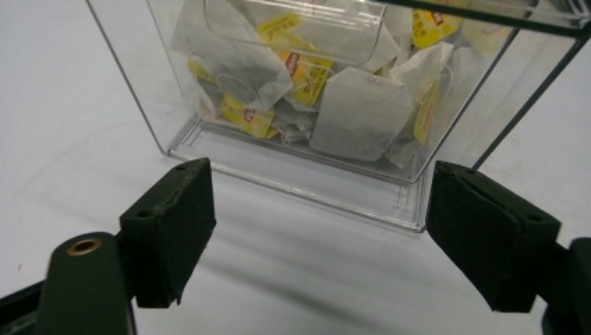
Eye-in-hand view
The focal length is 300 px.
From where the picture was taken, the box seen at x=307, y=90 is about 14.5 cm away.
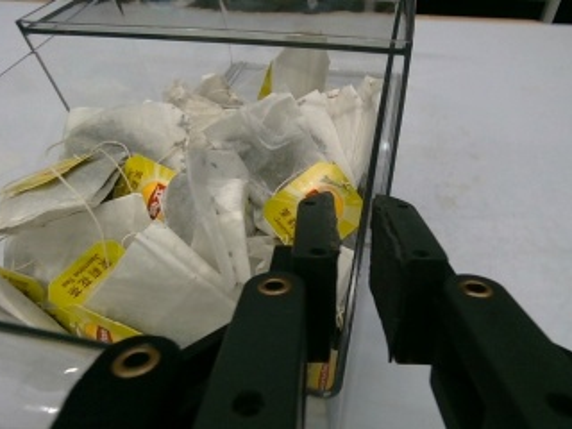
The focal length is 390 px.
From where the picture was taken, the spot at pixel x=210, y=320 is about 10.0 cm away.
